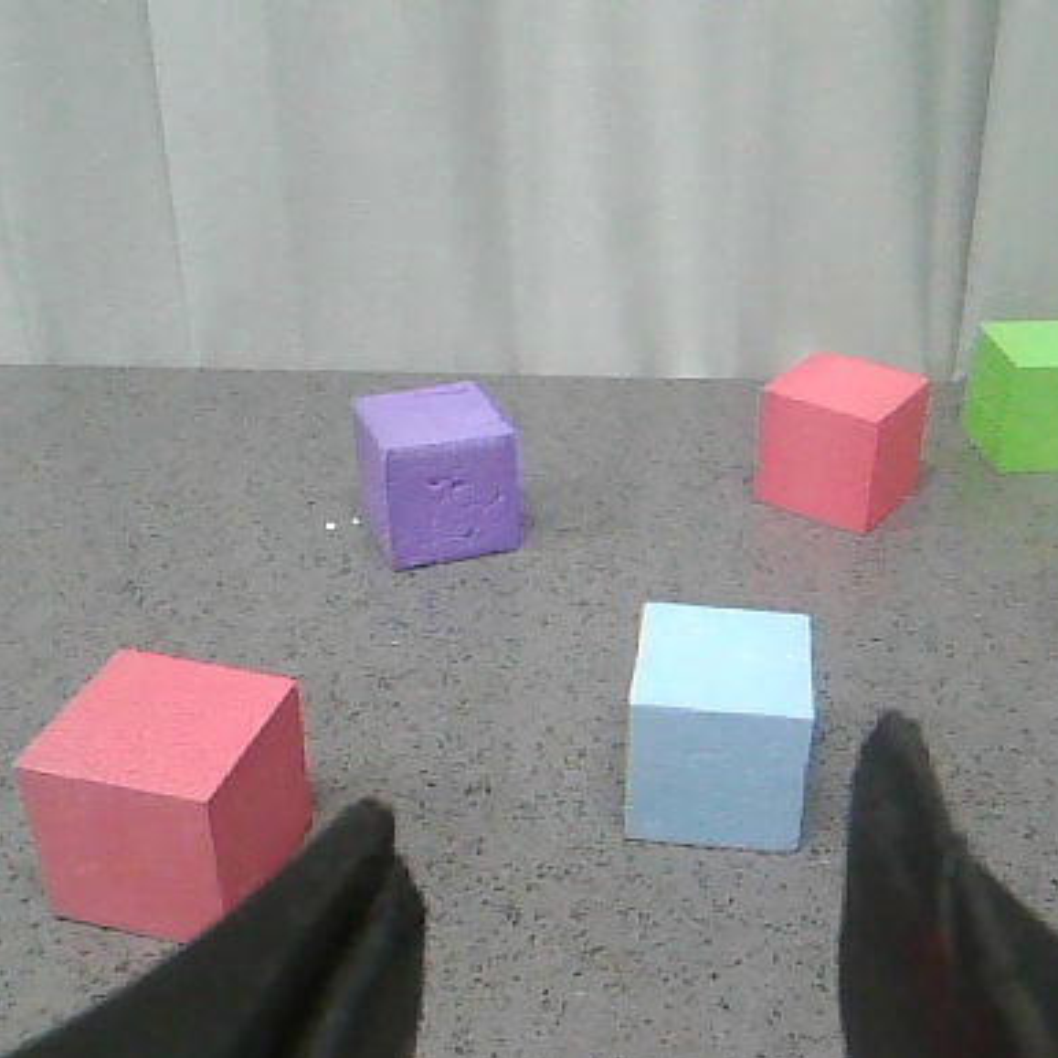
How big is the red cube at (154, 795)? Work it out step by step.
True size ≈ 9.1 cm
Edges: (18, 771), (307, 822)
Apparent size = √((307 - 18)² + (822 - 771)²) = 293 px
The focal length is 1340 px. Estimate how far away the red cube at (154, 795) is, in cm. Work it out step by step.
Depth = focal length × true size / apparent size = 1340 × 9.1 / 293 = 41.6 cm
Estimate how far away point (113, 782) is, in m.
0.381
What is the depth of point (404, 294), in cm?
76.4
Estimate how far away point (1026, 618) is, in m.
0.583
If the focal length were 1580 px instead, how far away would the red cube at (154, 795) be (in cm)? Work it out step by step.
Depth = focal length × true size / apparent size = 1580 × 9.1 / 293 = 49.1 cm
